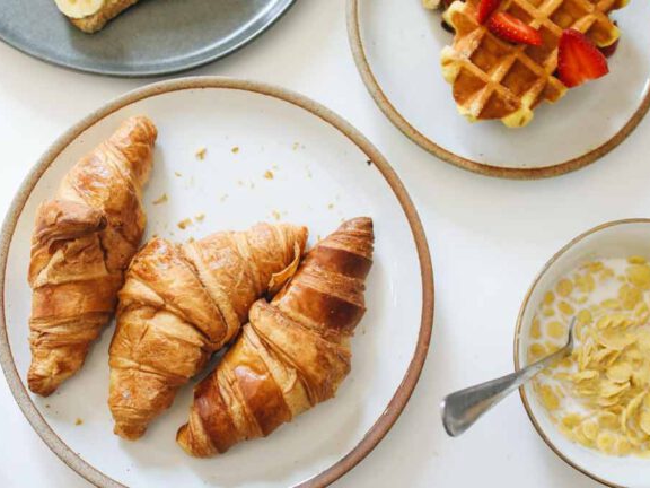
| the sliced strawberry seen at (579, 59) width across (inches) | 1.0 |
| the croissant seen at (86, 252) length (inches) | 6.2 |
| distance camera to the sliced strawberry seen at (579, 59) (inches) | 28.0 |
| the croissant seen at (86, 252) camera depth (inches) | 26.9 |
| the metal spoon observed depth (inches) | 25.8 |
| the croissant seen at (86, 252)_width (inches) | 2.1 |
